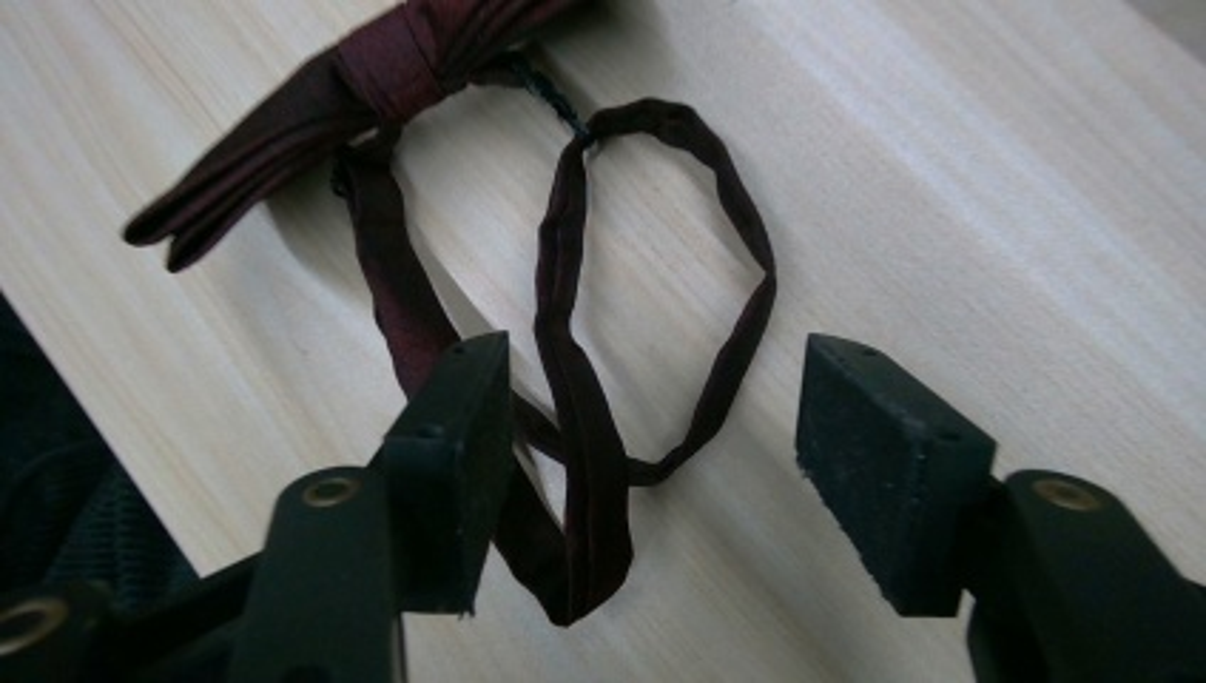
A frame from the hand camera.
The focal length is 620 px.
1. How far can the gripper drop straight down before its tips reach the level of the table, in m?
0.025 metres.
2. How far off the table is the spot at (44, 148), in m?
0.000 metres.
